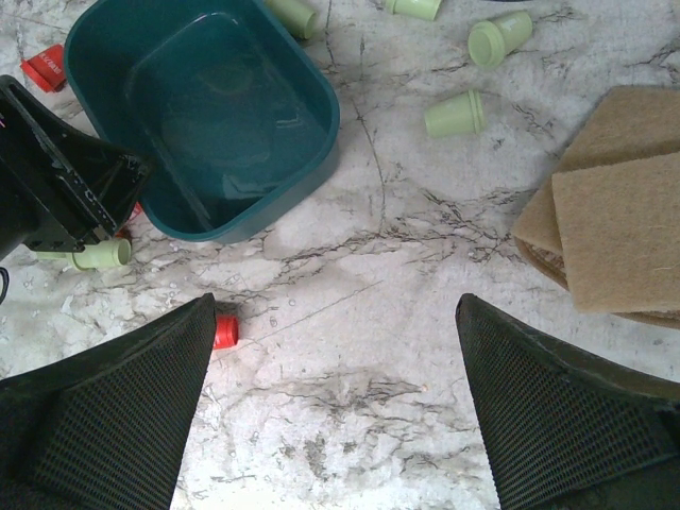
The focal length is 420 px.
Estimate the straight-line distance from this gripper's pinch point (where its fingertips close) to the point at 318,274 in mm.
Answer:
192

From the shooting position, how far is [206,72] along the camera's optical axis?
0.391 meters

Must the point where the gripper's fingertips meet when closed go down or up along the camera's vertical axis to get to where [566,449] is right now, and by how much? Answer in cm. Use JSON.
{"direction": "down", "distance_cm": 1.8}

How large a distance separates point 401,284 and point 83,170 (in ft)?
0.763

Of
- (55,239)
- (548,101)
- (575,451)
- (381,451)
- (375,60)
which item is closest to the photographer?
(575,451)

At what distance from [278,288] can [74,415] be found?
27.4 centimetres

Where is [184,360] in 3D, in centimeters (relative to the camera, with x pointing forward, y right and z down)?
(11.8, -4.5, 2.9)

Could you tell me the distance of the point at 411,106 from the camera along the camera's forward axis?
0.354 metres

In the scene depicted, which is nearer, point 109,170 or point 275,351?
point 109,170

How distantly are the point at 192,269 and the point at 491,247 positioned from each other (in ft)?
0.813

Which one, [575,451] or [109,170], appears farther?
[109,170]

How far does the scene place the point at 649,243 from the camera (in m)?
0.242

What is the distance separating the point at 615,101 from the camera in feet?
1.023

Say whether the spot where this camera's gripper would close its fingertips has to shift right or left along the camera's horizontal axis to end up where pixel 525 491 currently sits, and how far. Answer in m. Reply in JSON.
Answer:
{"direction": "right", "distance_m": 0.048}

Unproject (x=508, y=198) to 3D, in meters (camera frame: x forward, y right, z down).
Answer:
(0.326, 0.130, -0.046)

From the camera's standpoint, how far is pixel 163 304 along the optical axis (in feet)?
1.177

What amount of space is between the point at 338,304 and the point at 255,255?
0.271ft

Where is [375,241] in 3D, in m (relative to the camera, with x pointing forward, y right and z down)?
(0.337, 0.027, -0.013)

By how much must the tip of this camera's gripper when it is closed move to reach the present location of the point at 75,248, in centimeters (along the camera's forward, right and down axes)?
(10.2, -15.6, -2.4)

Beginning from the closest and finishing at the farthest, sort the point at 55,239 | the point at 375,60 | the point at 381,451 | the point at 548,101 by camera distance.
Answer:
the point at 55,239, the point at 381,451, the point at 548,101, the point at 375,60

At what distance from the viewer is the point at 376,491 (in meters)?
0.303

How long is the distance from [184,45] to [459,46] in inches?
10.19

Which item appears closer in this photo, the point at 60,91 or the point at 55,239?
the point at 55,239

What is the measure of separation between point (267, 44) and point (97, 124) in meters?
0.159

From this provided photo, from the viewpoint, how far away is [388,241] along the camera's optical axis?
336mm

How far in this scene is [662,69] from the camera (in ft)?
1.060

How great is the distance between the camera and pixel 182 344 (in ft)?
0.383
